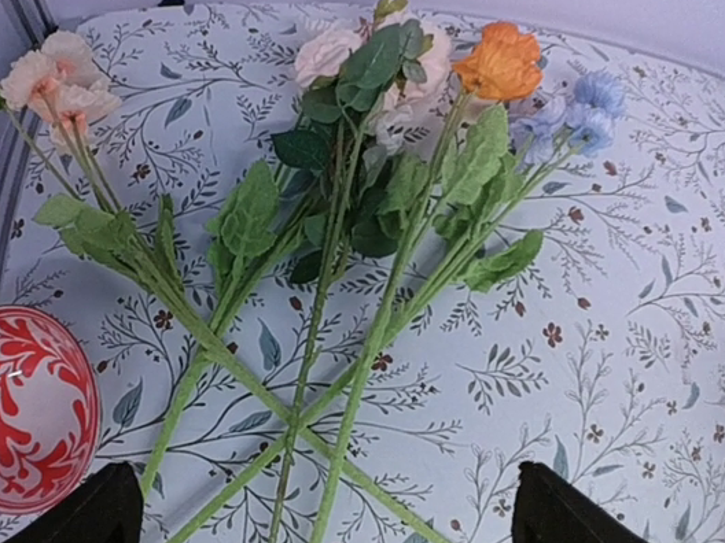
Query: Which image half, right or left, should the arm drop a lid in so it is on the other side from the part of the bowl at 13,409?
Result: right
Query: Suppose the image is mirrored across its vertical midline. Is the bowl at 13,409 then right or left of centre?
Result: right
